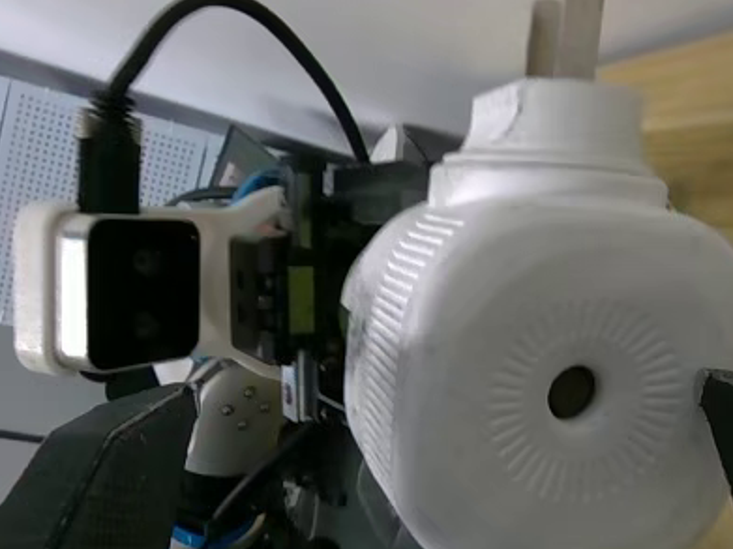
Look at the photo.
Query: Estimate the distance between the camera and the spot at pixel (717, 2). In cm, please. Digits only.
Result: 40.4
Query: Compute the depth of the spot at pixel (57, 445) in camera coordinates. In cm, please. Digits only.
Result: 7.6
Query: Okay, the spot at pixel (45, 476) versus the spot at pixel (490, 456): which one's closer to the camera?
Result: spot at pixel (45, 476)
Query: What depth would a depth sensor at the camera report for the spot at pixel (512, 281)? In cm, please. Digits only.
Result: 9.7
Query: Let me know the depth of the spot at pixel (690, 345). In cm, please. Digits only.
Result: 10.2
Query: How far away from the viewer does the spot at pixel (522, 523) sit? In cm, please. Digits only.
Result: 10.3
Query: For the log: distance between the spot at pixel (690, 345) and the spot at pixel (45, 476)? In cm, please. Digits only.
Result: 8.4
Query: Please give distance of the spot at pixel (57, 445) from the spot at pixel (490, 456). In cm, please. Digits only.
Result: 5.7
